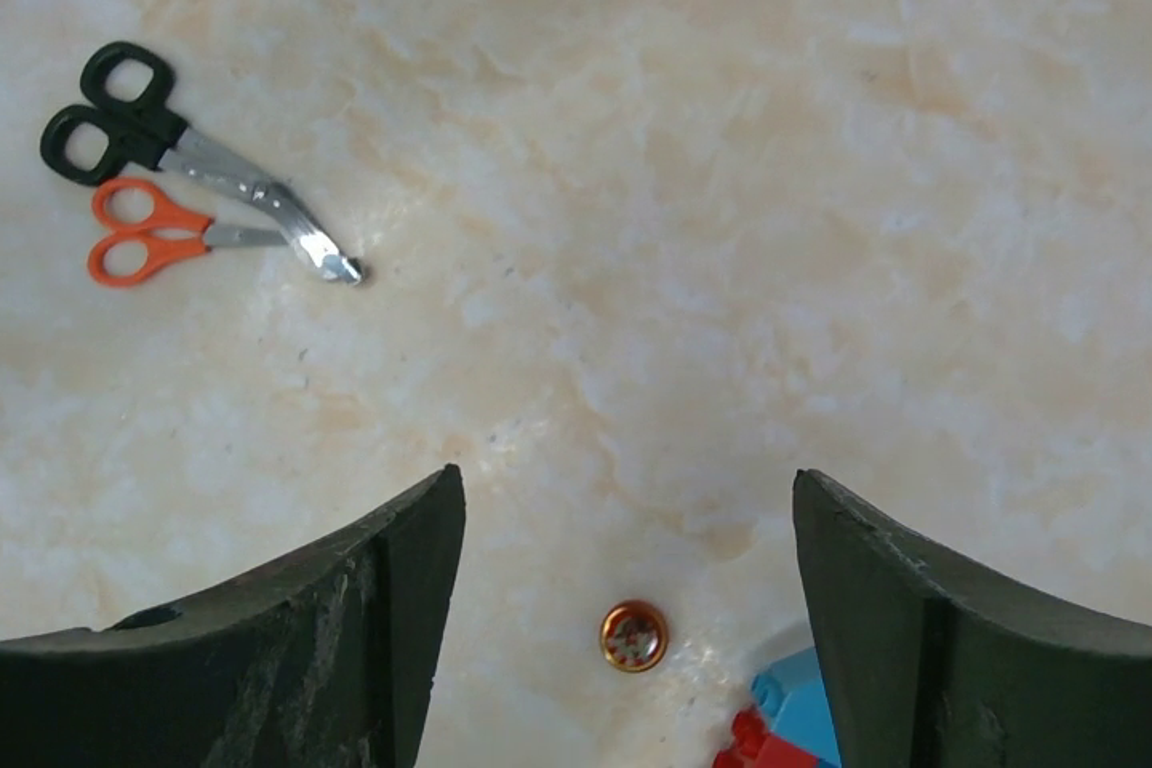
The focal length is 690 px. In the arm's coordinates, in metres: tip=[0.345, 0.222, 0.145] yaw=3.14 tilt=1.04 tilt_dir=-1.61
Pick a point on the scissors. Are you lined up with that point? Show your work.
Scissors: pixel (215, 236)
Spot straight below the gripper: (616, 495)
Error right in the picture ≈ -0.164 m
Error up in the picture ≈ 0.103 m
Picture right, in the arm's axes = (cos(yaw), sin(yaw)) = (cos(3.14), sin(3.14)) = (-1.000, 0.002)
Picture up, in the arm's axes = (-sin(yaw), cos(yaw)) = (-0.002, -1.000)
Move = error right × picture right + error up × picture up = -0.164 × (-1.000, 0.002) + 0.103 × (-0.002, -1.000) = (0.164, -0.103) m
Goal = tip + move = (0.345, 0.222) + (0.164, -0.103) = (0.509, 0.119) m
Distance to move = √(0.164² + (-0.103)²) = 0.194 m
Lined up (within 0.02 m)? 0.194 ≥ 0.02, so no
